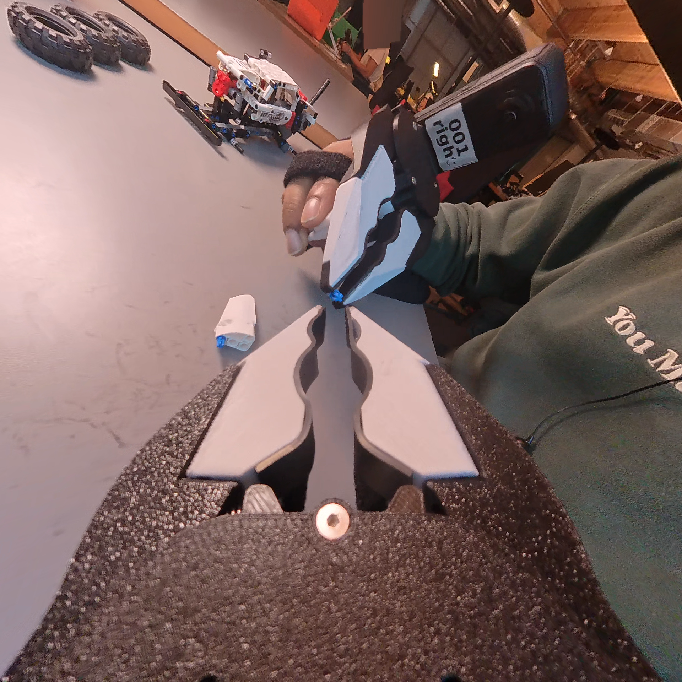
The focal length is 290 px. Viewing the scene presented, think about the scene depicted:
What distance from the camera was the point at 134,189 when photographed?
237mm

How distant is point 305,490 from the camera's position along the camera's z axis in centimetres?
17.2

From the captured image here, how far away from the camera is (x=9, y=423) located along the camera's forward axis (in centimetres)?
12.0

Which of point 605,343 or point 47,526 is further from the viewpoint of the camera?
point 605,343

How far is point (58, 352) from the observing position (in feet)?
0.473

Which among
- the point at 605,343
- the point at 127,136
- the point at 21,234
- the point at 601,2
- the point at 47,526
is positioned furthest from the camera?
the point at 601,2

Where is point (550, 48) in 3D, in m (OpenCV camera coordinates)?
(0.107, -0.150, 0.147)

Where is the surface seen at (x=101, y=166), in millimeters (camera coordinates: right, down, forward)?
(-194, -141, 231)

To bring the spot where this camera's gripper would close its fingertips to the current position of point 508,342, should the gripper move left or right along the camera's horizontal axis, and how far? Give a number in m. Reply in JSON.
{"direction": "right", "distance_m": 0.169}

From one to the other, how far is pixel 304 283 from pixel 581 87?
24.908 feet

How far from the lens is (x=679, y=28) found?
2.747 m

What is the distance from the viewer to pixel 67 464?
4.83 inches

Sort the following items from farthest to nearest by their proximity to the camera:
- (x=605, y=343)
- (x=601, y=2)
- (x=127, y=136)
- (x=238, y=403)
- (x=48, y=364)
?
(x=601, y=2)
(x=127, y=136)
(x=605, y=343)
(x=48, y=364)
(x=238, y=403)

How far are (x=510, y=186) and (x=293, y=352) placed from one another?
4.460 m

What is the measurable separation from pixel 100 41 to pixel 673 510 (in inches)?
24.28

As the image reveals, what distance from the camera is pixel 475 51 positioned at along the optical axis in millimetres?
4199

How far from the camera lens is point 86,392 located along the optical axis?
141mm

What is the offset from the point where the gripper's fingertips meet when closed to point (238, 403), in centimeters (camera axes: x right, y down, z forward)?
(-2.9, 3.2, -7.1)

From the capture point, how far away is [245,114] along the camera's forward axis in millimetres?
385

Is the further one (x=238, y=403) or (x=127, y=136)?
(x=127, y=136)

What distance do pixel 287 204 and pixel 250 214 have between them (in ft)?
0.473

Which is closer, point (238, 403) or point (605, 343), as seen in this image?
point (238, 403)

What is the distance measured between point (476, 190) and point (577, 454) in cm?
116.5

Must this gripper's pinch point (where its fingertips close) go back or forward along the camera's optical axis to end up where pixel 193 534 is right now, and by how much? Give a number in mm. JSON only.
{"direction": "back", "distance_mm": 102}

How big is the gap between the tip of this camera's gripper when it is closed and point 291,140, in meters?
0.514

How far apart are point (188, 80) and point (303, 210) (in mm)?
436

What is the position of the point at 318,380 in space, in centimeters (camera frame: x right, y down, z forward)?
(-1.8, 3.1, 22.9)
